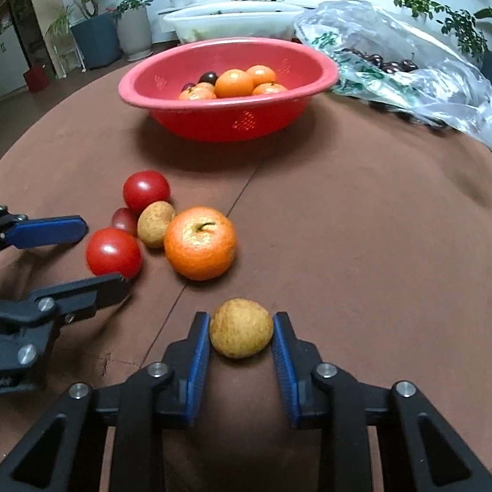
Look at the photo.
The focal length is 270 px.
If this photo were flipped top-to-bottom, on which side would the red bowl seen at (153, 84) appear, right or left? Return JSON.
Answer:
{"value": "left"}
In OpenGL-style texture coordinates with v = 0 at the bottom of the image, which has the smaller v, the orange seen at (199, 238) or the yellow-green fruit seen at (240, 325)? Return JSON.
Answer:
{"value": "the yellow-green fruit"}
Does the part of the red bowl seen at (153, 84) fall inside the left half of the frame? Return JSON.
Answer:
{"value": "yes"}
